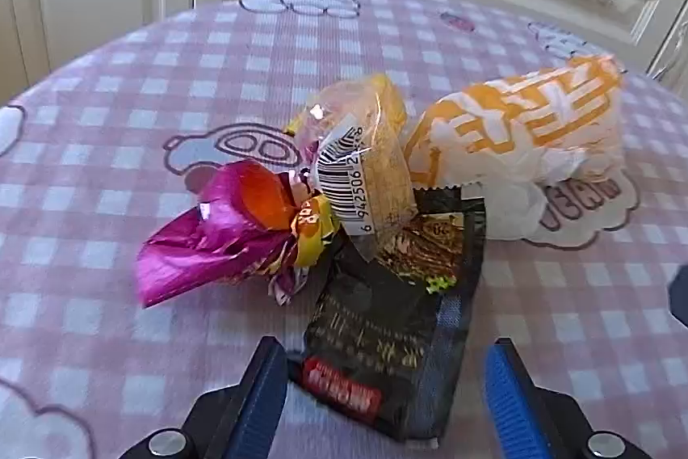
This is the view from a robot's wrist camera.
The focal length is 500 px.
**Would someone who claims the magenta foil wrapper lies right of the image centre be mistaken?**
Yes.

**With the camera turned upside down around its lens axis, which side of the magenta foil wrapper would the barcode be on, right or left?**
Left.

**Using top-left origin pixel coordinates, which of the magenta foil wrapper or the black snack packet seen at (392, 336) has the maximum vertical coordinate?**
The black snack packet.

